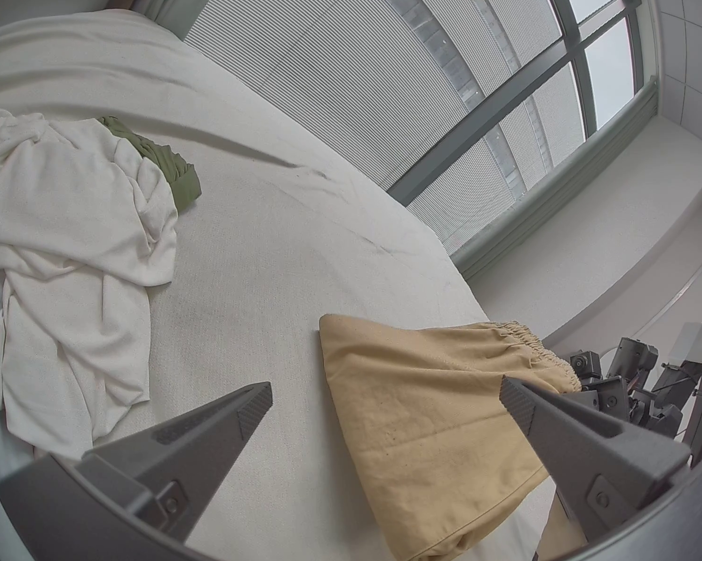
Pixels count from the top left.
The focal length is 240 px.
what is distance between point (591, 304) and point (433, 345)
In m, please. It's about 1.956 m.
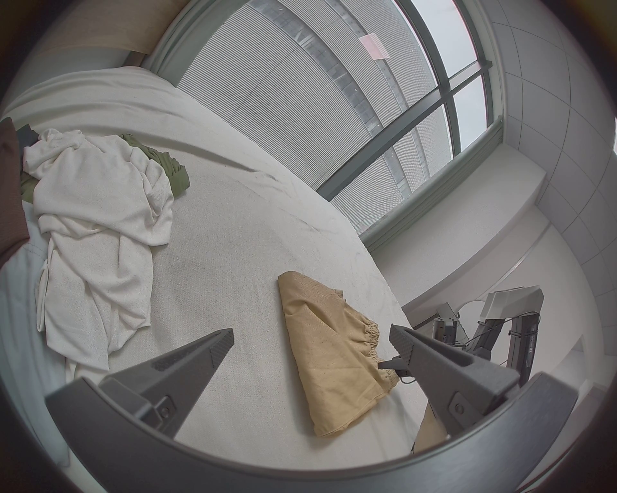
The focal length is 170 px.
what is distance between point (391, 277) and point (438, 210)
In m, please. It's about 1.010 m.
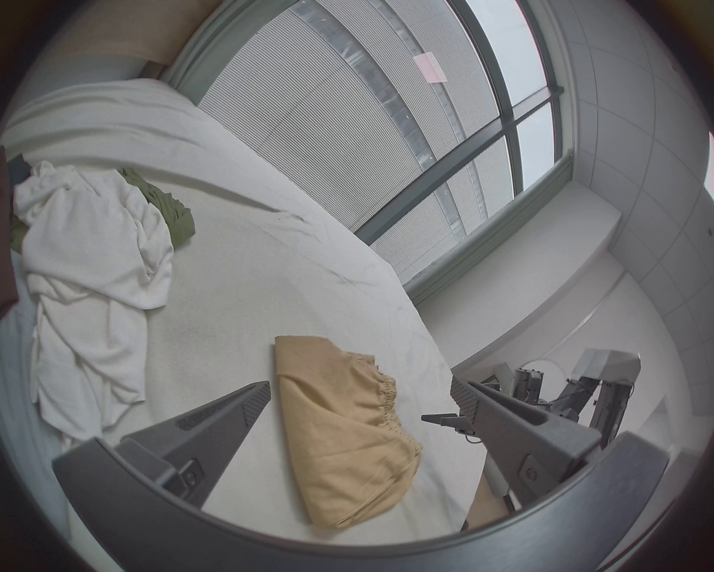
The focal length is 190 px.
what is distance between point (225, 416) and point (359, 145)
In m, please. It's about 1.310 m.
